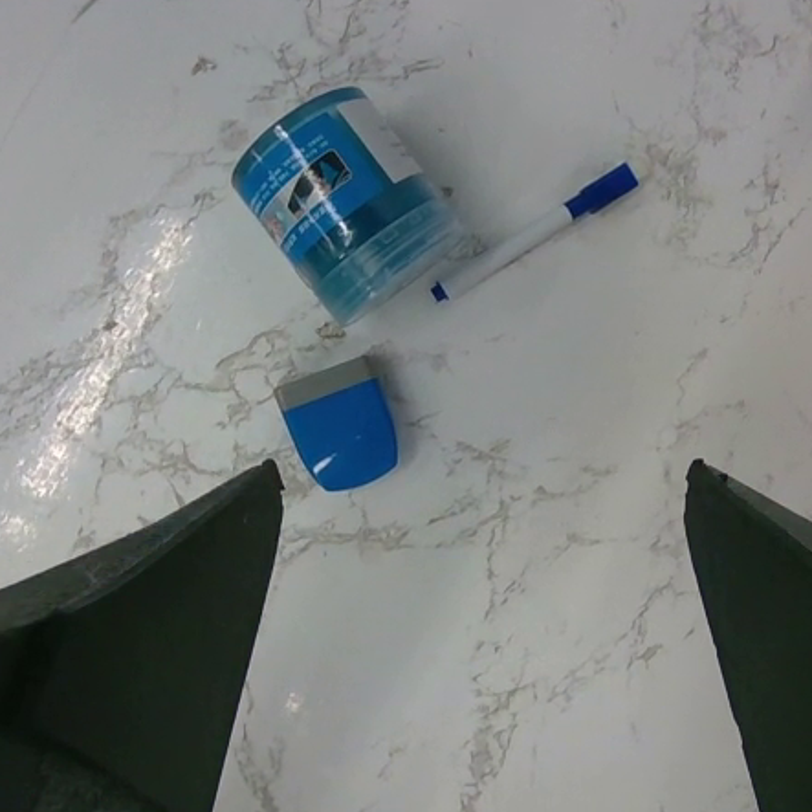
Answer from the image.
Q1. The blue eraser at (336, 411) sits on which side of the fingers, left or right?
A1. left

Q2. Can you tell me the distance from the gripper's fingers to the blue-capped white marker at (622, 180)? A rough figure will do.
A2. 0.21 m

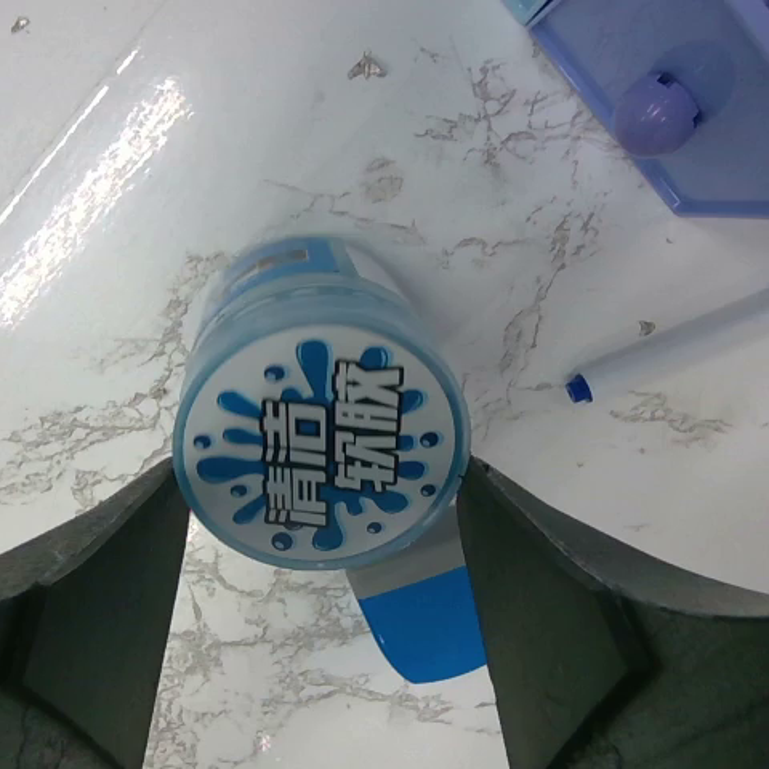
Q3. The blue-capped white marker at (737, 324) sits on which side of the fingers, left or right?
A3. right

